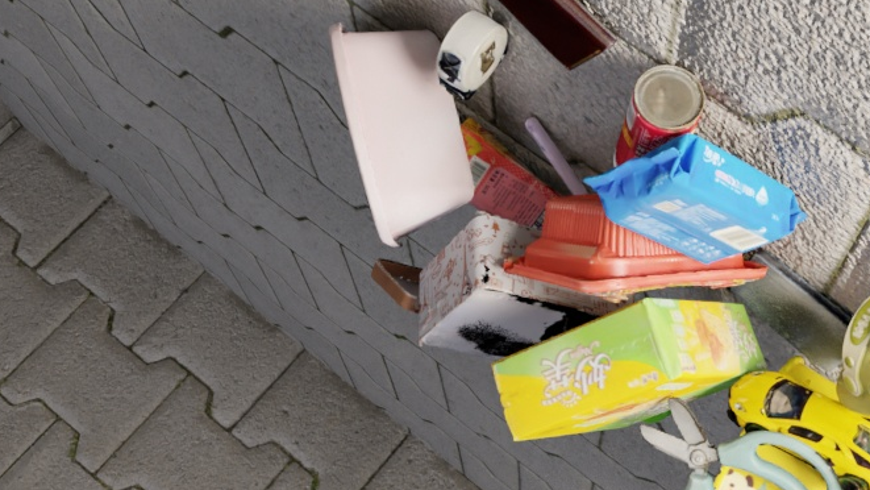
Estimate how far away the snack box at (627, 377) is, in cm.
103.5
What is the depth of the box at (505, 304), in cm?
118.0
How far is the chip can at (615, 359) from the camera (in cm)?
136.2
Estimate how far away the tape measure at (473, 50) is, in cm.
102.5
